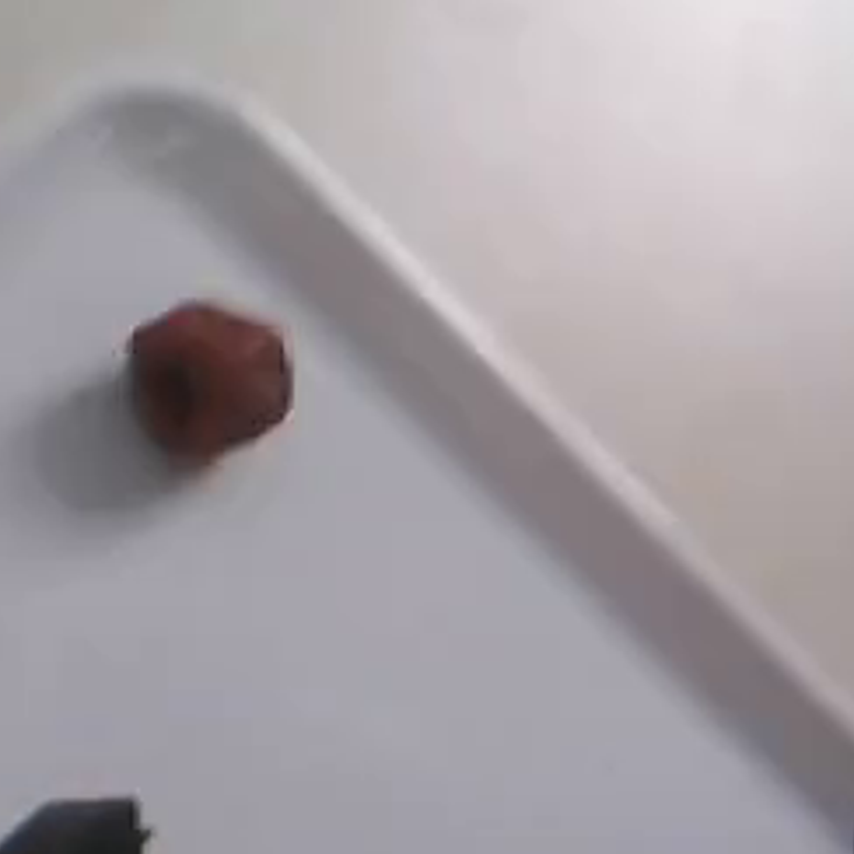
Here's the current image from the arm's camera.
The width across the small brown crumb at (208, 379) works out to 25 mm.
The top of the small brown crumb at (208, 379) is 24 mm above the work surface.
